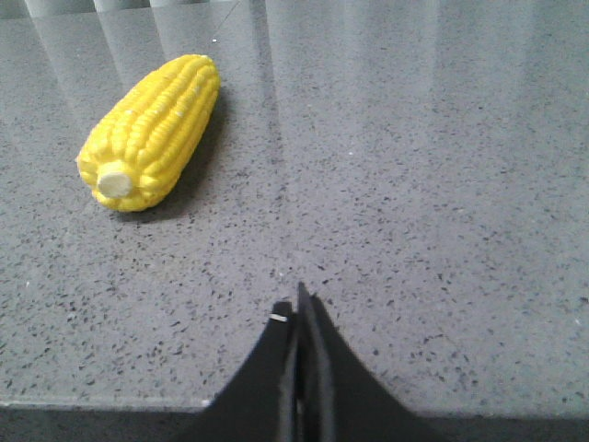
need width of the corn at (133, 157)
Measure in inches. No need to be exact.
Looks like 2 in.
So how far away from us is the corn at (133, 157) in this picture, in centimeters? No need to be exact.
21 cm or so.
